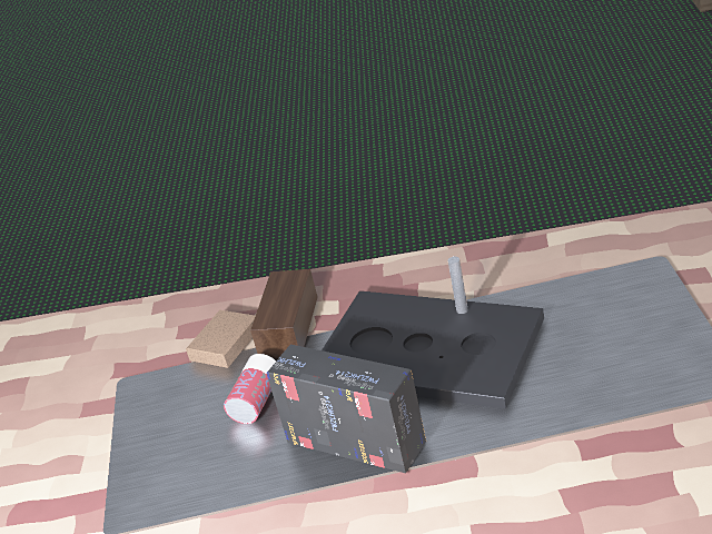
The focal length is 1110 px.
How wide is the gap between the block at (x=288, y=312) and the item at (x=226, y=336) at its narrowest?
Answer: 9 mm
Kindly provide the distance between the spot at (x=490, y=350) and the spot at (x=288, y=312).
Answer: 203 mm
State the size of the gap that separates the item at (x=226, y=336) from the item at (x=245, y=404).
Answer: 34 mm
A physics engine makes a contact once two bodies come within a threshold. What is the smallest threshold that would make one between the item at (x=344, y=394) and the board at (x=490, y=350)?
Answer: 40 mm
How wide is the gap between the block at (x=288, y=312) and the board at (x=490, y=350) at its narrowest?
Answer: 25 mm
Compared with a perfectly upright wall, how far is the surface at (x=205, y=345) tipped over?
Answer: 89°
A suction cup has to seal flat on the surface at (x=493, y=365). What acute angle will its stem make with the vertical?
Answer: 0°
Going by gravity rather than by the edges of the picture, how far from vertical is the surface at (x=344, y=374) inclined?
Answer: 90°
